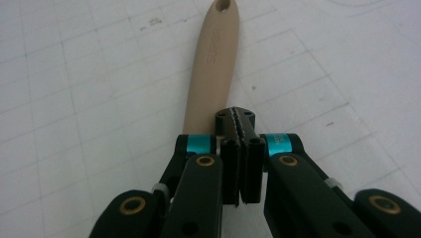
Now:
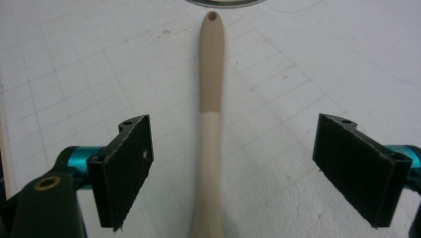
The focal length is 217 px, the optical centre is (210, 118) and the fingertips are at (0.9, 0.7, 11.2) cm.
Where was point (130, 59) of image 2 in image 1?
[96, 62]
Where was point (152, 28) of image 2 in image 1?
[136, 13]
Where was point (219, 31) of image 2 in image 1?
[232, 28]
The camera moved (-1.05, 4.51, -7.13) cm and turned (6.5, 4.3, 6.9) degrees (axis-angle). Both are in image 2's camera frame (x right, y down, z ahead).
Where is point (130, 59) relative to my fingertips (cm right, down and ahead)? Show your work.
Match in image 1: (96, 62)
Lens distortion: small
With the camera's turn undone = (96, 62) rotated by (-6.5, -4.3, -6.9) degrees = (72, 101)
Parallax in x = 72 - 130 = -58 px
Pixels from centre = 72 - 210 = -138 px
Depth = (focal length × move right - pixels from centre × move ahead) / parallax = (217 × (-1.05) - (-138) × (-7.13)) / (-58) = (-227.85 - 983.94) / (-58) = -1211.79 / (-58) = 20.9 cm
Right of the camera = (x - centre x) × depth / focal length = (130 - 210) × 20.9 / 217 = -7.7 cm
Down from the camera = (y - centre y) × depth / focal length = (59 - 118) × 20.9 / 217 = -5.7 cm
Offset = (right, down, depth) - fingertips = (-7.7, -5.7, 20.9) - (0.9, 0.7, 11.2) = (-8.6, -6.4, 9.7) cm
Would closing now pinch that exact spot? no
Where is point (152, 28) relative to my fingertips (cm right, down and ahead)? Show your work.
Match in image 1: (136, 13)
Lens distortion: small
With the camera's turn undone = (136, 13) rotated by (-6.5, -4.3, -6.9) degrees = (111, 49)
Parallax in x = 111 - 152 = -41 px
Pixels from centre = 111 - 210 = -99 px
Depth = (focal length × move right - pixels from centre × move ahead) / parallax = (217 × (-1.05) - (-99) × (-7.13)) / (-41) = (-227.85 - 705.87) / (-41) = -933.72 / (-41) = 22.8 cm
Right of the camera = (x - centre x) × depth / focal length = (152 - 210) × 22.8 / 217 = -6.1 cm
Down from the camera = (y - centre y) × depth / focal length = (28 - 118) × 22.8 / 217 = -9.5 cm
Offset = (right, down, depth) - fingertips = (-6.1, -9.5, 22.8) - (0.9, 0.7, 11.2) = (-7.0, -10.2, 11.6) cm
Would closing now pinch that exact spot? no
